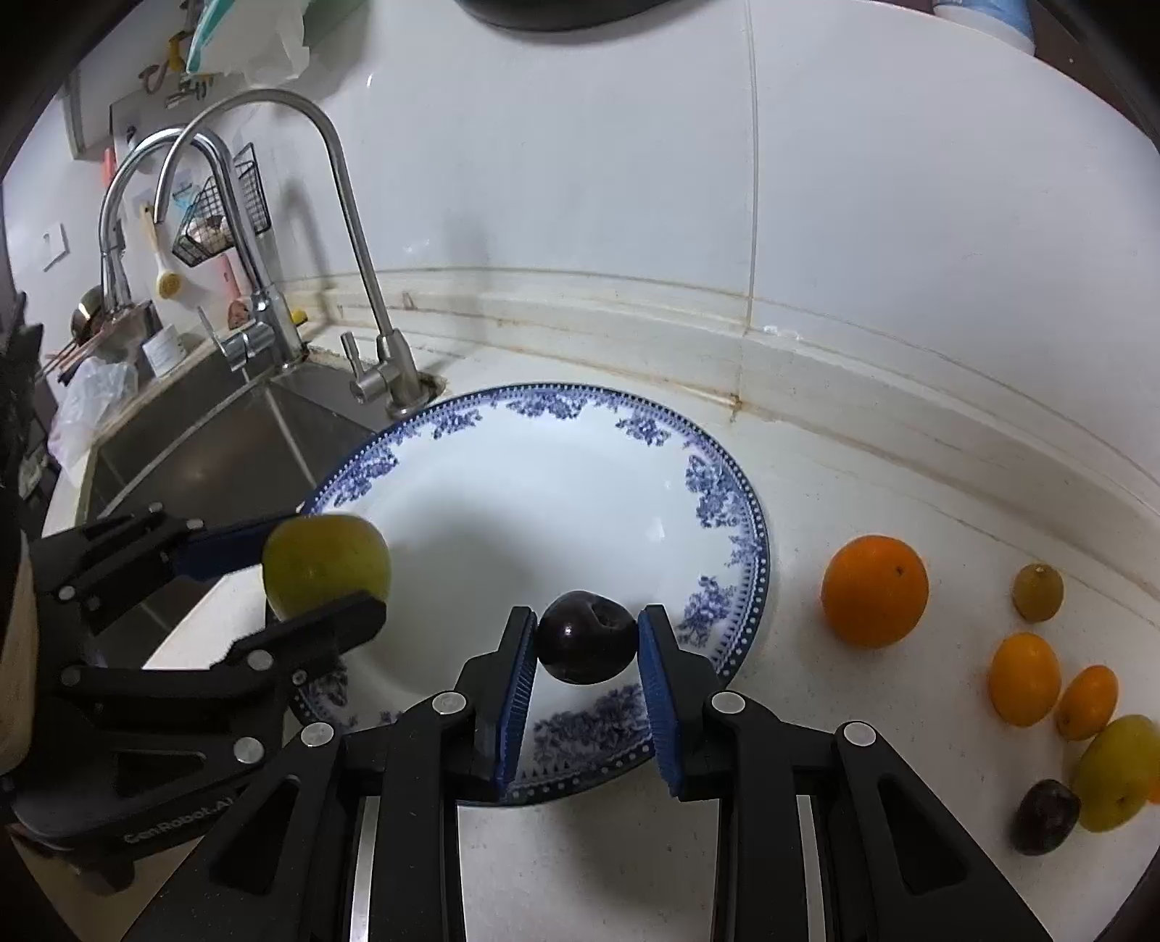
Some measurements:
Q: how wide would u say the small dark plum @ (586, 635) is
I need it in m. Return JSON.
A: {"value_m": 0.026}
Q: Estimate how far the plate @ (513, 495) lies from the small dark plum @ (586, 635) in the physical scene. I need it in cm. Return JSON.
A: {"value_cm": 10.7}
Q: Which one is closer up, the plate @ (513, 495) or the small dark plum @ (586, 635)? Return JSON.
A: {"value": "small dark plum"}
